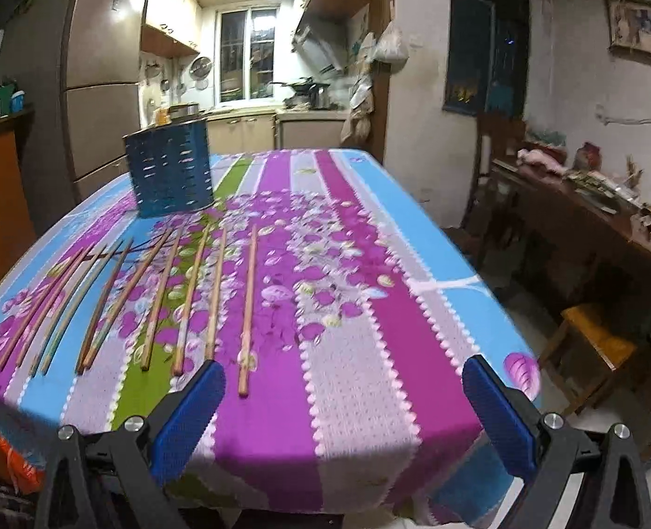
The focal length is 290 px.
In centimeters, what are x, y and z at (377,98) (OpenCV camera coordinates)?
(27.8, -94.9, 141.3)

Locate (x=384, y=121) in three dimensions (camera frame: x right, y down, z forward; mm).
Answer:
(316, -808, 1449)

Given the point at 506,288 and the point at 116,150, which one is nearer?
the point at 116,150

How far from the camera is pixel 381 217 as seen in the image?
394mm

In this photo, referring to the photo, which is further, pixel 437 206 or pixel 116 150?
pixel 437 206

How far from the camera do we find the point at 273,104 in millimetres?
3041

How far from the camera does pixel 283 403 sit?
16.3cm

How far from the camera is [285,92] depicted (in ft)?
10.182

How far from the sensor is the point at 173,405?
74 millimetres

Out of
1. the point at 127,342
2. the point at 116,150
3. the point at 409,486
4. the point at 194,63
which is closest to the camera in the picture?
the point at 409,486

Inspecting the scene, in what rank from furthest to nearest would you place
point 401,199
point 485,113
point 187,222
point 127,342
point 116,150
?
point 485,113
point 116,150
point 401,199
point 187,222
point 127,342

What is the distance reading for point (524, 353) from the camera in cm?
18.8

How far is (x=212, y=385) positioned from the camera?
10.0 centimetres

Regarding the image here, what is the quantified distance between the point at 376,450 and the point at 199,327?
163mm

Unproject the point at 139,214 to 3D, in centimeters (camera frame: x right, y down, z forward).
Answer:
(-31.8, -8.9, 41.0)

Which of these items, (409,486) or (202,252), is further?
(202,252)

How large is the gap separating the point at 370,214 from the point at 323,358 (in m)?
0.256

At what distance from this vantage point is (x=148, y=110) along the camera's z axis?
211.8 centimetres

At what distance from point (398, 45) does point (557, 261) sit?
1.378m

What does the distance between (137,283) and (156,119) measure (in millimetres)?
2964

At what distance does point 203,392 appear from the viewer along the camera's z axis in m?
0.092

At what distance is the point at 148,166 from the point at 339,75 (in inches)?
92.62

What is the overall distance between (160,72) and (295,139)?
217.0 cm
